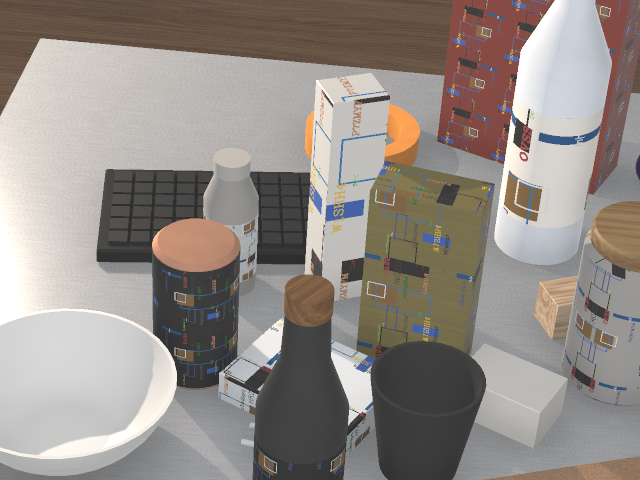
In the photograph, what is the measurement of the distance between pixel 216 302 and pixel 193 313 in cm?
1.9

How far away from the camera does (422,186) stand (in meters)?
1.16

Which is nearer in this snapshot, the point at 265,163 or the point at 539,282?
the point at 539,282

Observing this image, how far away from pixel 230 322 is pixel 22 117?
448 mm

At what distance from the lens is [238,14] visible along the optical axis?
11.537 ft

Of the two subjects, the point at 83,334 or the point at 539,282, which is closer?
the point at 83,334

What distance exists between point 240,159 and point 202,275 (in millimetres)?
145

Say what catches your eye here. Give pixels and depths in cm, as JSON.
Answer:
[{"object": "can", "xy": [196, 298], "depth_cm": 114.5}, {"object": "bowl", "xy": [79, 390], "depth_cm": 118.5}]

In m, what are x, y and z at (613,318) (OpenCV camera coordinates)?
(0.221, 0.059, 1.162)

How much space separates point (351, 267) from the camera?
1.29m

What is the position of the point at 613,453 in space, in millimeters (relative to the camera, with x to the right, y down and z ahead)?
(222, 161, 1168)

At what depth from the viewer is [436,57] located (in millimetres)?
3400

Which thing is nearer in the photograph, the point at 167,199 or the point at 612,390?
the point at 612,390

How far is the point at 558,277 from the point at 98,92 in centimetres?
51.7

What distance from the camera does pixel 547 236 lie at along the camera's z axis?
4.411 feet

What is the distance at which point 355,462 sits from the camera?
3.756 feet

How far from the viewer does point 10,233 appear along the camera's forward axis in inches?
53.48

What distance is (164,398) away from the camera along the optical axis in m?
1.13
